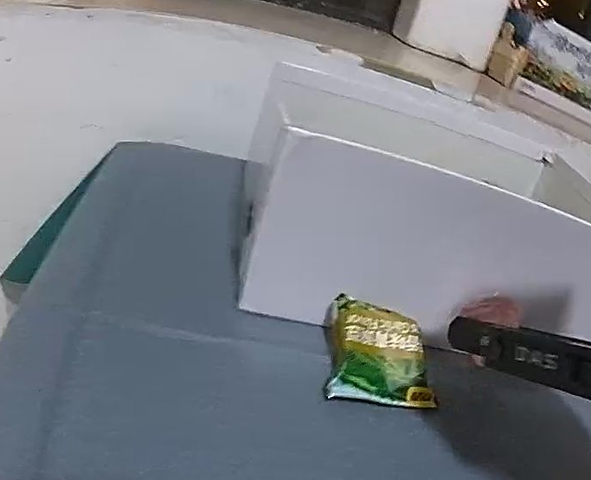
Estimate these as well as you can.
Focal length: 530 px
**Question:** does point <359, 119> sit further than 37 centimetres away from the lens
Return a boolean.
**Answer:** True

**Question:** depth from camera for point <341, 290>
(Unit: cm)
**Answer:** 32.0 centimetres

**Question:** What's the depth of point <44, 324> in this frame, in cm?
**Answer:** 26.7 centimetres

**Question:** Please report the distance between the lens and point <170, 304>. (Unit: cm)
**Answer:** 31.2 centimetres

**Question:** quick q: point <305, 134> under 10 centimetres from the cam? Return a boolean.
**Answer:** False

